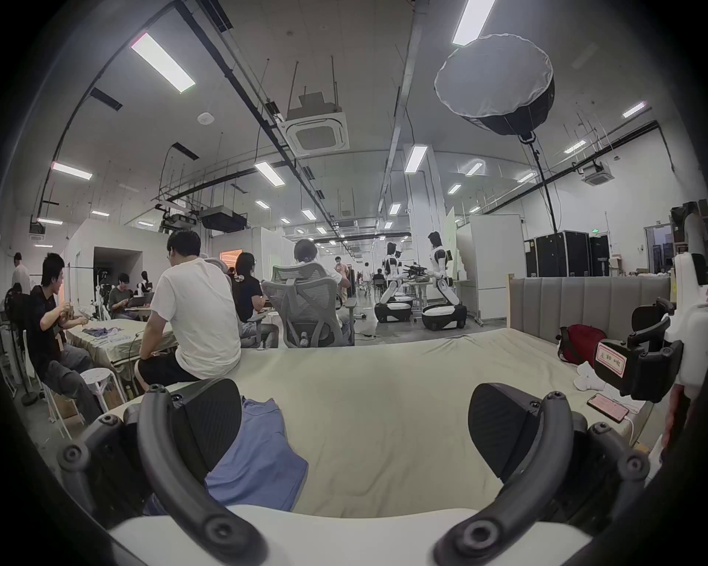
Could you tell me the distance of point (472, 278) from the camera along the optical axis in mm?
3177

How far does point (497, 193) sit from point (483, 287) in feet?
21.82

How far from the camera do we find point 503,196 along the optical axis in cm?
655.5

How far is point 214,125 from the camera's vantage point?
3.44 meters

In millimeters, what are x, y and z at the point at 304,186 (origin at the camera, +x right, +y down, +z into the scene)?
(-1442, -2788, 5498)

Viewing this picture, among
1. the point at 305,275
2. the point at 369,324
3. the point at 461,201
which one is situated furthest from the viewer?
the point at 461,201

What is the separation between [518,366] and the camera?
678 millimetres

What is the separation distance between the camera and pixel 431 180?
18.932 ft

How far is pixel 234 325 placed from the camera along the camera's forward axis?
104.5cm

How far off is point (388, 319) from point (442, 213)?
3953mm

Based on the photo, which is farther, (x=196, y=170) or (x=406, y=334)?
(x=196, y=170)

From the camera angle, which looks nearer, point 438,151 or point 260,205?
point 438,151

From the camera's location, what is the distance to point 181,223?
5.40 metres

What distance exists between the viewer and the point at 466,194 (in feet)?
23.36

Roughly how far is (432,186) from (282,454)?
6909 millimetres

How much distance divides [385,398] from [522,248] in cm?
359.1

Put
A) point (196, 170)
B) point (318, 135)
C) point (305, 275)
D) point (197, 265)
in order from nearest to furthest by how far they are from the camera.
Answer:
point (197, 265), point (305, 275), point (318, 135), point (196, 170)

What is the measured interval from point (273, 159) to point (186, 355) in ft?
19.15

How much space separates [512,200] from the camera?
622.6cm

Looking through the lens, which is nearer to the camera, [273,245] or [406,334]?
[406,334]

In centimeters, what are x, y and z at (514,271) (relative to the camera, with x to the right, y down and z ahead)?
(265.3, -21.3, 283.4)

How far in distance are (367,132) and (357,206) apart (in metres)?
3.77

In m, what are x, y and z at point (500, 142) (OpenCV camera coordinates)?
(4.733, -4.564, 4.663)
